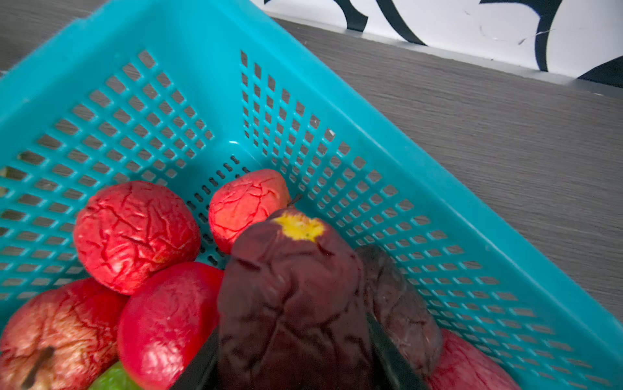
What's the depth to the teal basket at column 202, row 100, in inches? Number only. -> 6.2
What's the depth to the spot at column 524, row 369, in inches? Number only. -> 5.3
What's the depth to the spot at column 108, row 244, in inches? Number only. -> 4.9
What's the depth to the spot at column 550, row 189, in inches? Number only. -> 8.4
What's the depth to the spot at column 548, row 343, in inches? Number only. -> 4.3
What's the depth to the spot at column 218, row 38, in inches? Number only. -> 4.6
